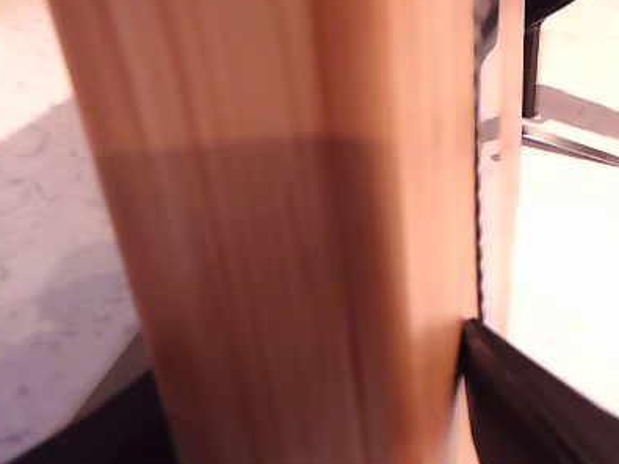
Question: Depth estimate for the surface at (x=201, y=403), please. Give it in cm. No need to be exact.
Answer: Its depth is about 9 centimeters.

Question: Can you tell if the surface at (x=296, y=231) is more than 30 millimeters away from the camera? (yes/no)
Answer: yes

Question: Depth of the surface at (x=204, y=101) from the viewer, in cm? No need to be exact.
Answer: 7 centimeters or so.

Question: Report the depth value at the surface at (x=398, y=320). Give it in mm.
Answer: Looks like 81 millimeters.

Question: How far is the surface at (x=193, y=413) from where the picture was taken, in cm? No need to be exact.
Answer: Its depth is about 9 centimeters.

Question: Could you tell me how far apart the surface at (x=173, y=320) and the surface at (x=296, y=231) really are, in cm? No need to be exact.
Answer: It comes to 2 centimeters.

